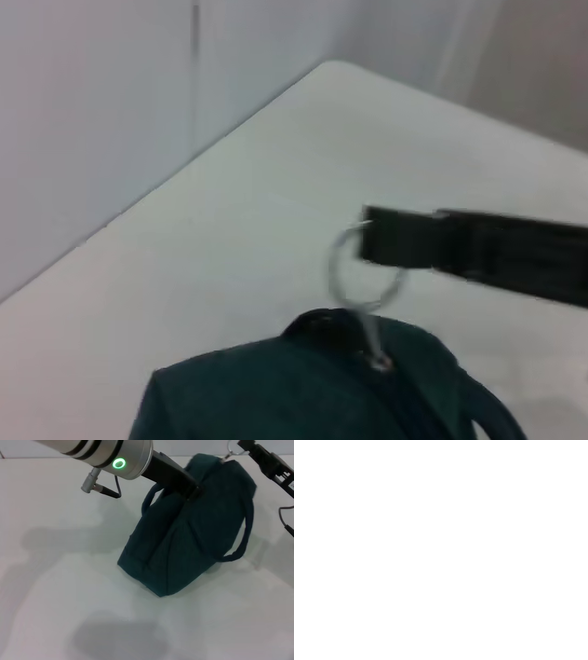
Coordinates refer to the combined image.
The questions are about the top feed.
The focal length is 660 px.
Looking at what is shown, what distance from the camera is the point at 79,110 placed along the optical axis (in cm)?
42.9

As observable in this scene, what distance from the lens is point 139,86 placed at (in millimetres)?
470

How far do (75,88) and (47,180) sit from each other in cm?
6.5

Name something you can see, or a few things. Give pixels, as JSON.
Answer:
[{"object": "metal zip ring", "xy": [359, 279]}]

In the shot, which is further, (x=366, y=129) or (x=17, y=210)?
(x=366, y=129)

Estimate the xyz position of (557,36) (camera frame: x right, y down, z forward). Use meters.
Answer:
(0.423, -0.295, 1.080)

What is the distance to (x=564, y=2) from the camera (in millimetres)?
1059

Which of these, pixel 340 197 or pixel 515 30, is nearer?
pixel 340 197

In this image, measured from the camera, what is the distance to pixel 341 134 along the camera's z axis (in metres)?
0.65

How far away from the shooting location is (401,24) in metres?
0.87

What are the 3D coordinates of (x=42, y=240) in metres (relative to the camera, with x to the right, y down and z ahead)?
(-0.175, 0.015, 0.461)

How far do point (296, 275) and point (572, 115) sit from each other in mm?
778

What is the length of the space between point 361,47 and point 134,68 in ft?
1.34

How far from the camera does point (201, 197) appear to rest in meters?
0.56

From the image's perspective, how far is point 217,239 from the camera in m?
0.52

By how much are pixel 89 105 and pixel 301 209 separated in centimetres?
20.1

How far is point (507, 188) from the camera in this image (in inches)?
24.39

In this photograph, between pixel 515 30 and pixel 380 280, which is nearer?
pixel 380 280
